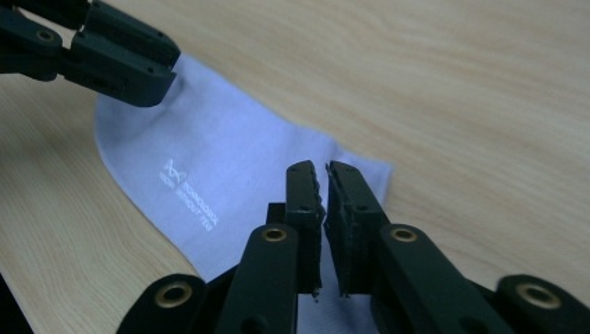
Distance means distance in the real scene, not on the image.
Going straight from point column 575, row 263 to point column 253, row 84 covers 0.178 m.
Of point column 575, row 263 and point column 253, row 84, the one sitting further away is point column 253, row 84.
Seen from the camera, point column 586, row 199 lies at a depth of 0.131 m.
From the viewpoint of this photo, point column 395, row 145 is 0.155 m away.
In camera coordinates, point column 408, row 116 has a depth of 0.164 m.
The range from the camera to point column 188, row 70 is 0.188 m.
